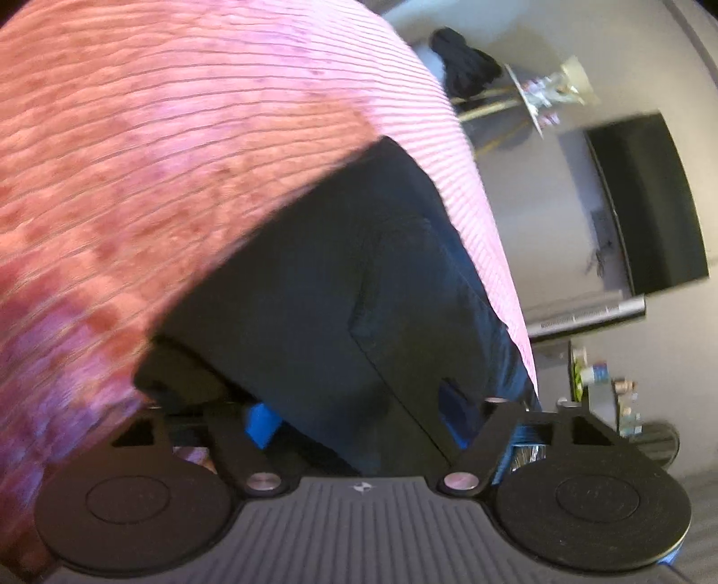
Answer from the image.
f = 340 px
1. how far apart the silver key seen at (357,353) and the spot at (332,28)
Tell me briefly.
I don't see a silver key.
2. How far away from the viewer does the spot at (584,370) sit? Tell me briefly.
Its depth is about 1.66 m.
3. Point to the soundbar, then give the depth in metres.
(588,319), 1.47 m
4. please estimate depth for the spot at (645,397)
Tell me briefly.
Its depth is about 1.48 m.
